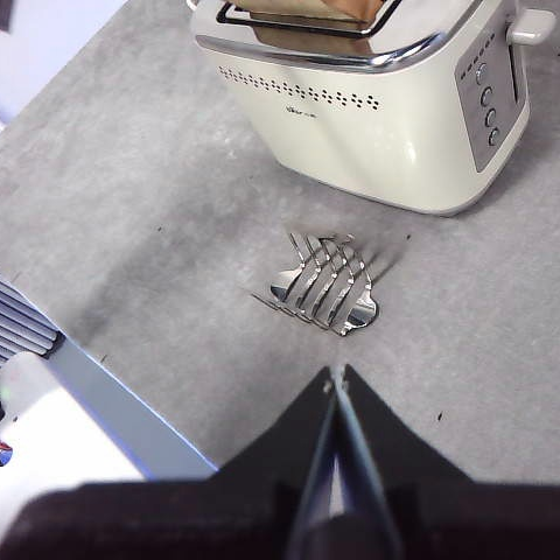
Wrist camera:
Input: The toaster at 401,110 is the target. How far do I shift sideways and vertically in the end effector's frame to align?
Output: right 0.043 meters and up 0.050 meters
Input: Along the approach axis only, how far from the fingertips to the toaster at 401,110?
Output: 0.265 meters
